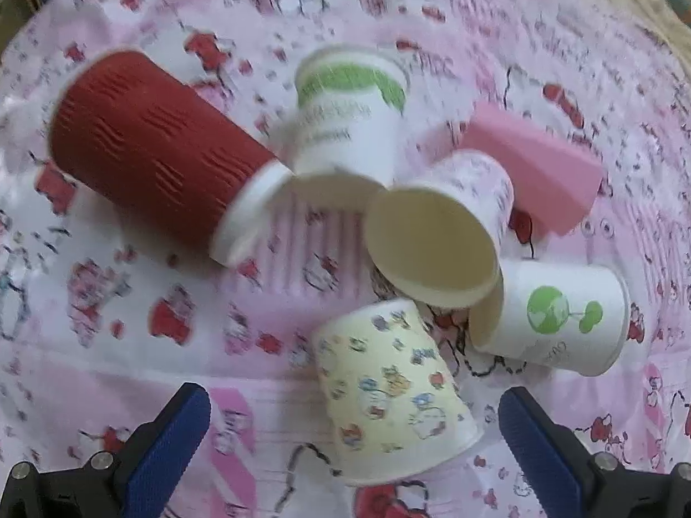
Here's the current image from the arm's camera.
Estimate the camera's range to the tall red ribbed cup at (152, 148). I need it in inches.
4.8 in or so.
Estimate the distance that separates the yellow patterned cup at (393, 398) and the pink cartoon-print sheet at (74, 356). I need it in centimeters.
18.5 cm or so.
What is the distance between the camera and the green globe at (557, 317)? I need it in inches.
5.8 in, roughly.
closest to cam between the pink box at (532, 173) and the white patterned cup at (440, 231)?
The white patterned cup is closest.
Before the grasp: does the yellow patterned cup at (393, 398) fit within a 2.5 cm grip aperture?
No.
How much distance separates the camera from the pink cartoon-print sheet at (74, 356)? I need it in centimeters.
Around 15.2 cm.
